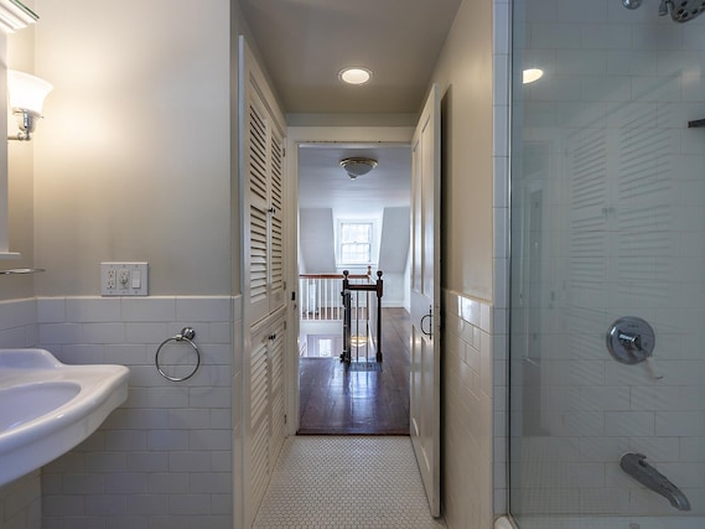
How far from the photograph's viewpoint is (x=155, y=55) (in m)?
1.36

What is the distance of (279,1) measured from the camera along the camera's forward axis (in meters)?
1.46

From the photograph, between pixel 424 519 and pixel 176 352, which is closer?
pixel 176 352

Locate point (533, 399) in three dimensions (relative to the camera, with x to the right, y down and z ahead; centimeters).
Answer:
(58, 43, 117)

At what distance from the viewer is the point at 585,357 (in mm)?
1136

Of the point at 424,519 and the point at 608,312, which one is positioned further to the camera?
the point at 424,519

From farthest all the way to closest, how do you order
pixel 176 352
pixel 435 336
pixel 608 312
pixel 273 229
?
1. pixel 273 229
2. pixel 435 336
3. pixel 176 352
4. pixel 608 312

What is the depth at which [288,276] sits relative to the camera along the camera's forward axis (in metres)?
2.45

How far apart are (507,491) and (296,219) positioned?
191 cm

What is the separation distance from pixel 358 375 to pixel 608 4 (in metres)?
3.34

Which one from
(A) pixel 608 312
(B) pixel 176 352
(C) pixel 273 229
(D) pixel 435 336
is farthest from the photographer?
(C) pixel 273 229

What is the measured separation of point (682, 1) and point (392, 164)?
2992 mm

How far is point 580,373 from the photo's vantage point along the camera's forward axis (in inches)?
44.9

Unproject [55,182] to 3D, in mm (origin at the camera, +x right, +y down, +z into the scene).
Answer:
(-1112, -306, 1366)

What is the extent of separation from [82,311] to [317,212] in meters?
6.08

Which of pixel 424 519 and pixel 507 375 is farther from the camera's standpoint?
pixel 424 519

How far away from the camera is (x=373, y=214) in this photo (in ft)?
25.9

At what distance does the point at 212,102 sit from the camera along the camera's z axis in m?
1.36

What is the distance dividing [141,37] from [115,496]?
5.67ft

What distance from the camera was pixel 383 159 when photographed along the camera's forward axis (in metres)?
3.73

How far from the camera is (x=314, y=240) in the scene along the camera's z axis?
26.1ft

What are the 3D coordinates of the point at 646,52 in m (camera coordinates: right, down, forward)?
(0.83, -0.60, 1.04)

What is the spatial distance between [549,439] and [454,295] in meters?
0.62
